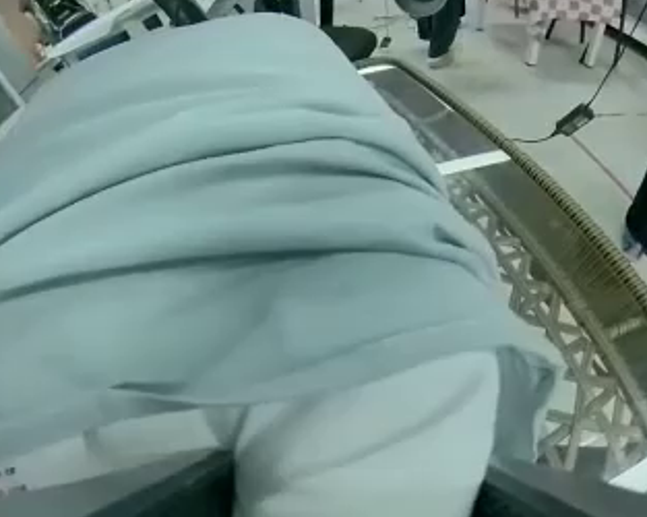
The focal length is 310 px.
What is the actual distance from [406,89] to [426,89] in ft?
0.086

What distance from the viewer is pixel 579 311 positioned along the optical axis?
0.602 ft

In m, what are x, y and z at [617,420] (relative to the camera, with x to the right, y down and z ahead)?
(0.189, 0.098, 0.135)

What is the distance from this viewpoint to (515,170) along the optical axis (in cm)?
26.2

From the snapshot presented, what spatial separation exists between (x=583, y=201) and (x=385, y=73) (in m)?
1.106

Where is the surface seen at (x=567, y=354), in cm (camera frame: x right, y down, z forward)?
(16.5, 6.1, 16.9)

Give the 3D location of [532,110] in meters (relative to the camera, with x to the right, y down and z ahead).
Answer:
(1.059, -0.795, 1.377)

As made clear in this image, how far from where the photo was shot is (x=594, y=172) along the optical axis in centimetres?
108.1

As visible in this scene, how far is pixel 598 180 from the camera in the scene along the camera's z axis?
105.2 centimetres

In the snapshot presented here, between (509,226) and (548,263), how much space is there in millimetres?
45

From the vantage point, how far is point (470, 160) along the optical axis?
0.290 meters

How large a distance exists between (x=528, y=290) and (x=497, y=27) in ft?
9.568

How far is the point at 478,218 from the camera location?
0.249 meters

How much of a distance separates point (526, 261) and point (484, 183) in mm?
91

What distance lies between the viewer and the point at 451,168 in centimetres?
29.0

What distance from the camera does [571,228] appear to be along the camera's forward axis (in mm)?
214

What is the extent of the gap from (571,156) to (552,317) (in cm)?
144.3

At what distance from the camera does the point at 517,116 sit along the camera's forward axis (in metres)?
1.364
